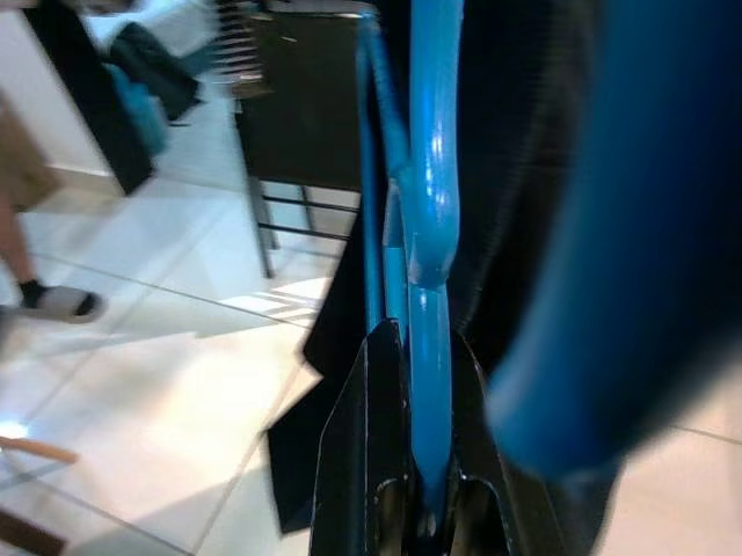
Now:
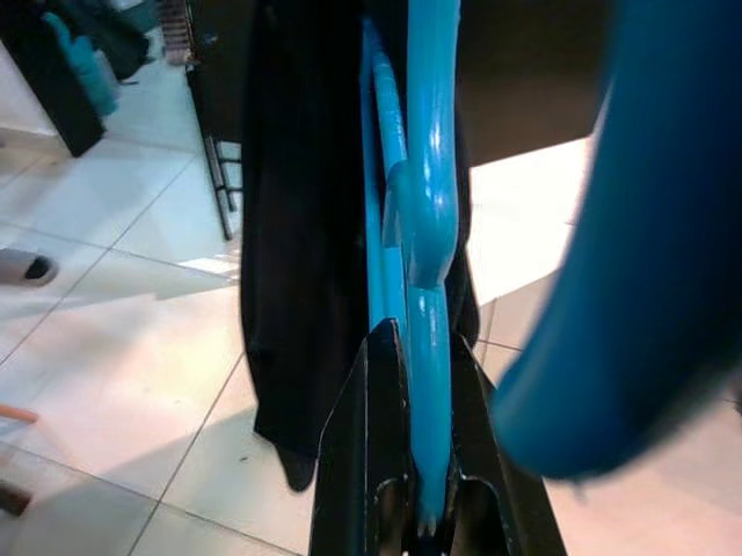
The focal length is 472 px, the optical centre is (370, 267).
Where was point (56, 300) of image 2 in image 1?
[103, 337]
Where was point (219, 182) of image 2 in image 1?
[262, 220]
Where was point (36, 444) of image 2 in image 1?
[74, 486]
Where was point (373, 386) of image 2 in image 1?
on the gripper
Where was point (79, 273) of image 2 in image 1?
[126, 311]
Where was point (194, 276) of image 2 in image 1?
[235, 314]
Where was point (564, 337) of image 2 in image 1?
on the gripper
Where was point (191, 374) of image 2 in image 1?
[230, 417]
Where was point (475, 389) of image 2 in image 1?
on the gripper
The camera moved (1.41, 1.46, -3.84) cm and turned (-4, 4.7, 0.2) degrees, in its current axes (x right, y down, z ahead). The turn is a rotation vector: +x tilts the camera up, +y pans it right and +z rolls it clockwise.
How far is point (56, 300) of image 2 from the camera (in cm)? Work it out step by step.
Match in image 1: (103, 337)
Lens distortion: small
Corrected for the turn = (103, 337) rotated by (4, -4.7, -0.2) degrees = (52, 307)
Disparity in y = 307 - 300 = 7 px, too small to triangulate
Estimated depth: about 116.3 cm
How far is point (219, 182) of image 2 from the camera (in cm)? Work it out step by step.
Match in image 1: (262, 220)
Lens distortion: small
Corrected for the turn = (262, 220) rotated by (4, -4.7, -0.2) degrees = (219, 185)
Disparity in y = 185 - 182 = 3 px, too small to triangulate
Estimated depth: about 106.8 cm
